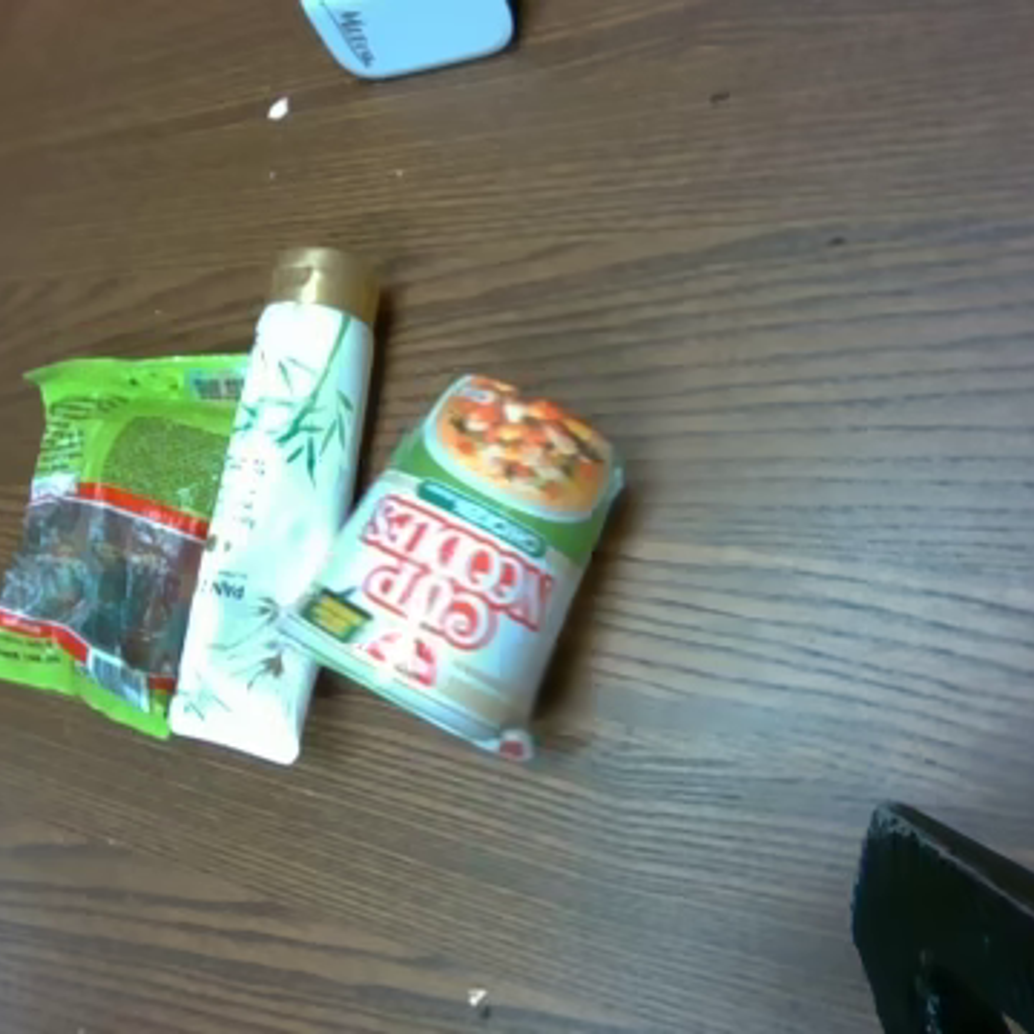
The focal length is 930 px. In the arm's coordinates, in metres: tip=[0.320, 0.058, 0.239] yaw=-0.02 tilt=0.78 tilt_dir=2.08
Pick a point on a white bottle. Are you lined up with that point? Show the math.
White bottle: at (288, 463)
Going straight down, the gripper lands at: (732, 763)
Offset right in the picture ≈ -0.155 m
Offset up in the picture ≈ 0.113 m
Picture right, in the arm's axes = (cos(yaw), sin(yaw)) = (cos(-0.02), sin(-0.02)) = (1.000, -0.020)
Picture up, in the arm's axes = (-sin(yaw), cos(yaw)) = (0.020, 1.000)
Move = offset right × picture right + offset up × picture up = -0.155 × (1.000, -0.020) + 0.113 × (0.020, 1.000) = (-0.153, 0.116) m
New position = tip + move = (0.320, 0.058) + (-0.153, 0.116) = (0.167, 0.174) m
Length of the move = √((-0.153)² + 0.116²) = 0.192 m
Lined up (within 0.02 m)? 0.192 ≥ 0.02, so no
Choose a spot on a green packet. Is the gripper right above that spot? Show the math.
Green packet: at (78, 641)
Going straight down, the gripper lands at: (732, 763)
Offset right in the picture ≈ -0.278 m
Offset up in the picture ≈ 0.047 m
Picture right, in the arm's axes = (cos(yaw), sin(yaw)) = (cos(-0.02), sin(-0.02)) = (1.000, -0.020)
Picture up, in the arm's axes = (-sin(yaw), cos(yaw)) = (0.020, 1.000)
Move = offset right × picture right + offset up × picture up = -0.278 × (1.000, -0.020) + 0.047 × (0.020, 1.000) = (-0.277, 0.053) m
New position = tip + move = (0.320, 0.058) + (-0.277, 0.053) = (0.043, 0.111) m
Length of the move = √((-0.277)² + 0.053²) = 0.282 m
Lined up (within 0.02 m)? 0.282 ≥ 0.02, so no
